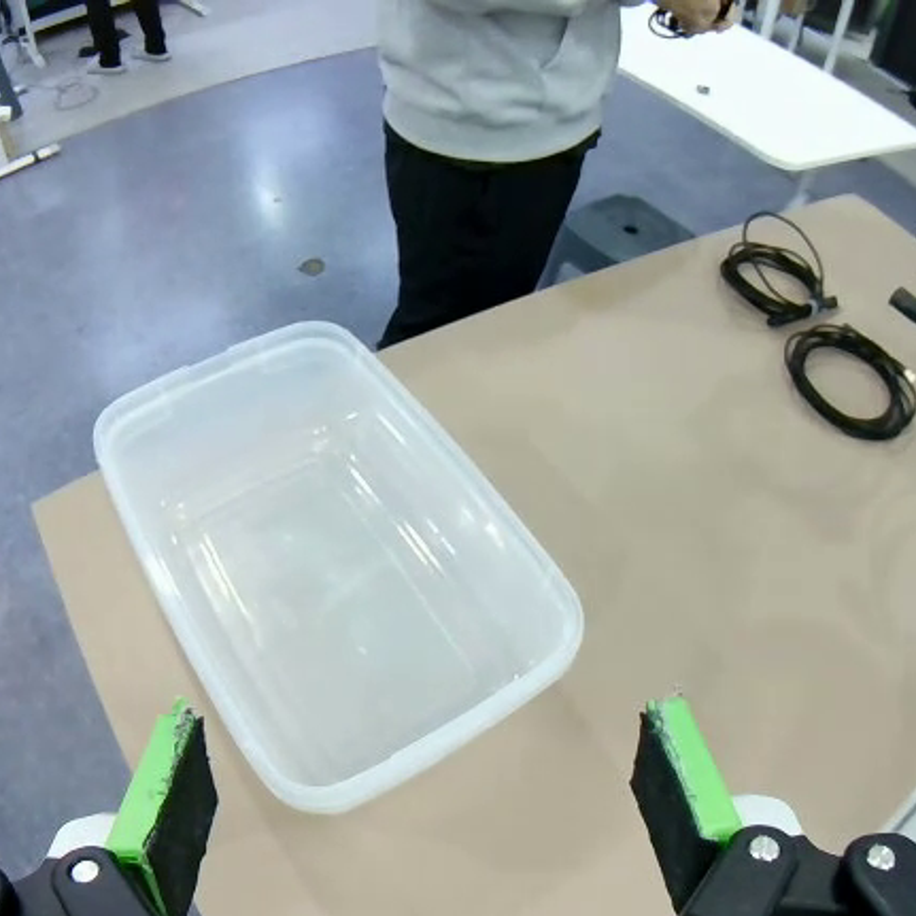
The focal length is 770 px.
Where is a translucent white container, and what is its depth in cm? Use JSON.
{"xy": [364, 606], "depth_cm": 56.4}
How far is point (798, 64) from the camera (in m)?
1.343
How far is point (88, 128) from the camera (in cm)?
273.9
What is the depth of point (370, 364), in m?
0.549
